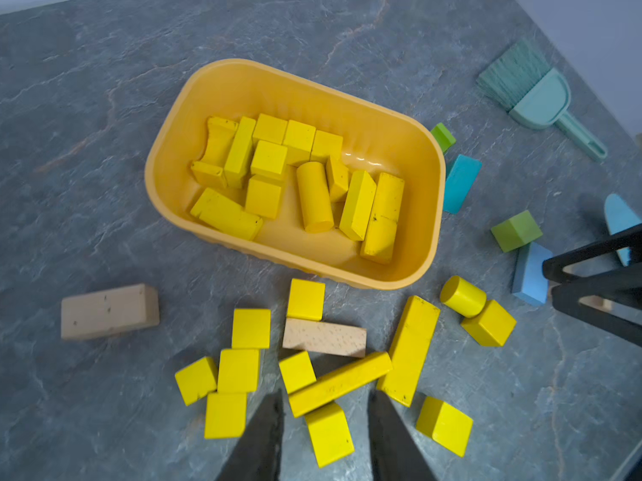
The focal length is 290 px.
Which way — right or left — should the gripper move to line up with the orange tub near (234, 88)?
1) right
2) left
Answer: 2
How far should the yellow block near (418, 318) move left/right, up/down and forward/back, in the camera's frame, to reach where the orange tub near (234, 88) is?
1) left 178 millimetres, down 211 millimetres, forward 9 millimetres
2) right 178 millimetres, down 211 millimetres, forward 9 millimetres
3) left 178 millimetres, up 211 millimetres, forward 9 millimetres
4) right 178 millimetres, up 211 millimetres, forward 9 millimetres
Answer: 3
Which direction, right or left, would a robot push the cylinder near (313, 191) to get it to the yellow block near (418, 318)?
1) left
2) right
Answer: 2
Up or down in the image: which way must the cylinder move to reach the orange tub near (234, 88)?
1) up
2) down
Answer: 1
